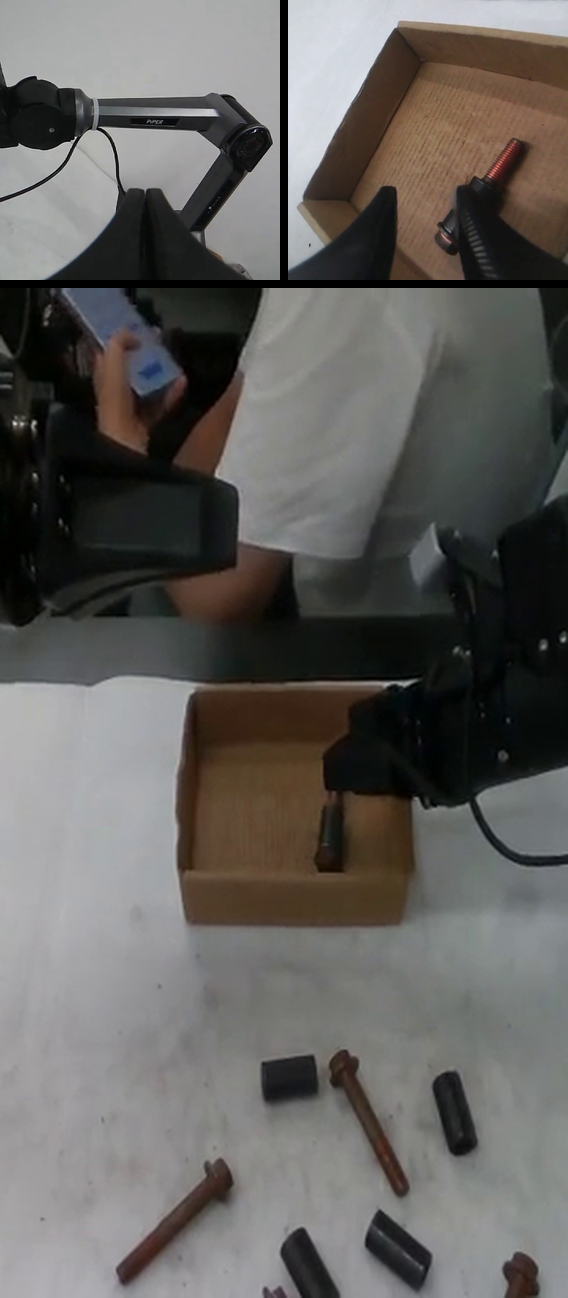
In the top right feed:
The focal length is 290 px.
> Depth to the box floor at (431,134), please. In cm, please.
about 20.8 cm
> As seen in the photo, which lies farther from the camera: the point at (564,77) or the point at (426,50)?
the point at (426,50)
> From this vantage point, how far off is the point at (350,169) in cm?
about 22.6 cm
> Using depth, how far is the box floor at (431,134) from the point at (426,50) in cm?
about 6.5 cm
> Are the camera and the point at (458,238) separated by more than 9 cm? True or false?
true
